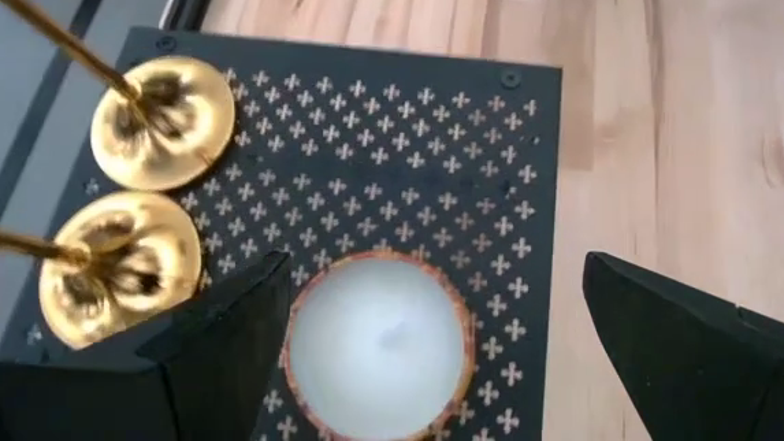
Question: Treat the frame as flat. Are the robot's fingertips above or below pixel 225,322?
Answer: Above.

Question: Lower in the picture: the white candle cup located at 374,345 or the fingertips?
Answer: The white candle cup located at 374,345.

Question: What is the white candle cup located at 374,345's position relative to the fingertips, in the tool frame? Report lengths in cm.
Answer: 1.9cm left, then 3.5cm down, then 1.7cm forward.

